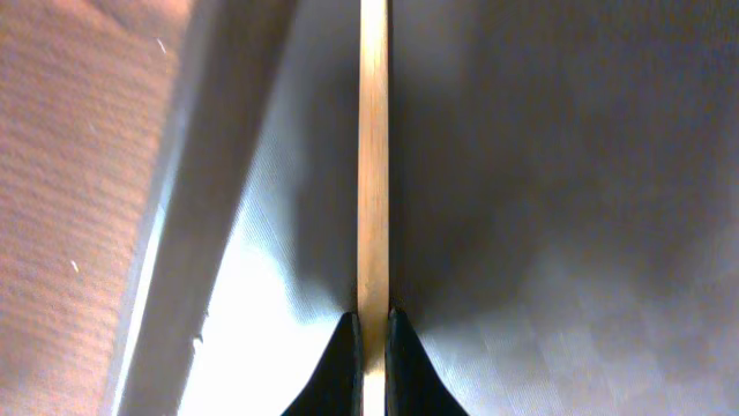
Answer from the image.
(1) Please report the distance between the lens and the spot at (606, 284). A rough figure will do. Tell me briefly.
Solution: 9 cm.
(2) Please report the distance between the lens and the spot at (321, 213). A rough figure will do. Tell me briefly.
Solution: 9 cm.
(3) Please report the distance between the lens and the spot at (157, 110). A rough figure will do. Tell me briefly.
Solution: 9 cm.
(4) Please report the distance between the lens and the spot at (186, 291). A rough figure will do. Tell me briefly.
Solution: 10 cm.
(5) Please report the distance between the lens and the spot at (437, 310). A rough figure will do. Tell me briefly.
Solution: 10 cm.
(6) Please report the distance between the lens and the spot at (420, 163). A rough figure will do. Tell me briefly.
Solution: 9 cm.
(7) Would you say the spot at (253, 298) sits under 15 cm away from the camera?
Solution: yes
